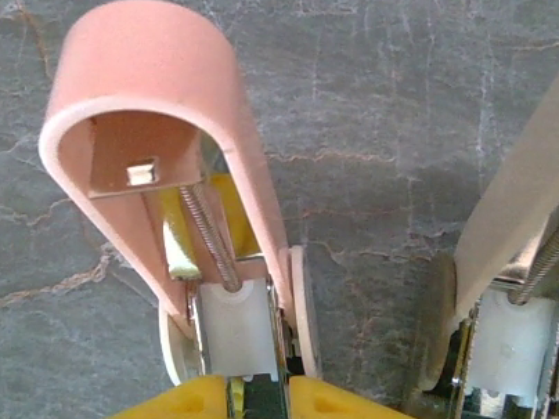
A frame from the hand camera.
Work out how far the point at (511, 183) is from the camera's viewpoint.

Maybe 2.9 inches.

Give me the depth of the point at (119, 369).

Around 4.9 inches.

For the point at (341, 385) and the point at (202, 264), how much farther from the camera is the first?

Something like 1.3 inches.

How far is the point at (6, 188) from where the picture was taken?

5.1 inches.

